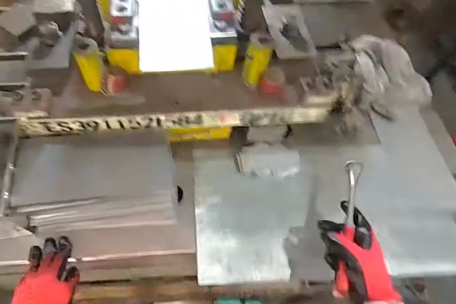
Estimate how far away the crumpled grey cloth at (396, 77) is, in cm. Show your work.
Endpoints: (360, 35), (393, 120)
Real span ≈ 20.9 cm
Span in the image = sqrt((393 - 360)^2 + (120 - 35)^2) = 91 px
Focal length ≈ 310 px
Depth = focal length * real span / span in the image = 310 * 20.9 / 91 = 71.2 cm
